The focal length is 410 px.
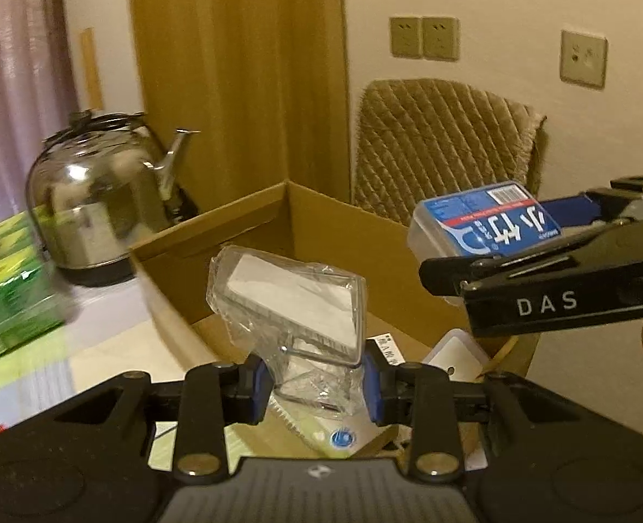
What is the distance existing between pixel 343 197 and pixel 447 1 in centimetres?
57.2

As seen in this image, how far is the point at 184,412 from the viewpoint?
78 mm

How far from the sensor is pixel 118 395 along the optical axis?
8.3 centimetres

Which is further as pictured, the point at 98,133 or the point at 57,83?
the point at 57,83

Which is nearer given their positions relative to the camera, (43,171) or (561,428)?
(561,428)

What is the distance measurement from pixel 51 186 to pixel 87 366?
0.26 m

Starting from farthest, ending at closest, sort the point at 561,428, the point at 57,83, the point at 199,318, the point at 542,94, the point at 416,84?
1. the point at 57,83
2. the point at 416,84
3. the point at 542,94
4. the point at 199,318
5. the point at 561,428

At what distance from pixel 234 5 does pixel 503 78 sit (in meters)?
0.52

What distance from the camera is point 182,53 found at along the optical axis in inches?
24.90

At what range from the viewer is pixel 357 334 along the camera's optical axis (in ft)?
0.47

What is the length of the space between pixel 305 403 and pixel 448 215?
125 millimetres

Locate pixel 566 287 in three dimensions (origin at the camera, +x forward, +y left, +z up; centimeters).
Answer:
(11.0, -7.6, -0.9)

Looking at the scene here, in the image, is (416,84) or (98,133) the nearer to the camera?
(98,133)

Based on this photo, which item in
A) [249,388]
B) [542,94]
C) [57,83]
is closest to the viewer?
[249,388]

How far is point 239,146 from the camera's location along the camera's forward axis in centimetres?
79.5

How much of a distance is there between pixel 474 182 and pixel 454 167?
5.0 centimetres

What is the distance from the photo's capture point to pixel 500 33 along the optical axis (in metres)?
0.60

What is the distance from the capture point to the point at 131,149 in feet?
1.73

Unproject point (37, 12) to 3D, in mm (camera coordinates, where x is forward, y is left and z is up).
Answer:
(919, 946, 818)

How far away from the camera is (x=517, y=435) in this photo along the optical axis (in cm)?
6.5

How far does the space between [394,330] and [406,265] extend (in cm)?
9.0

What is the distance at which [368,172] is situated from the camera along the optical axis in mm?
897

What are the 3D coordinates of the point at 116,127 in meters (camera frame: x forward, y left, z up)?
(0.531, 0.306, 0.198)
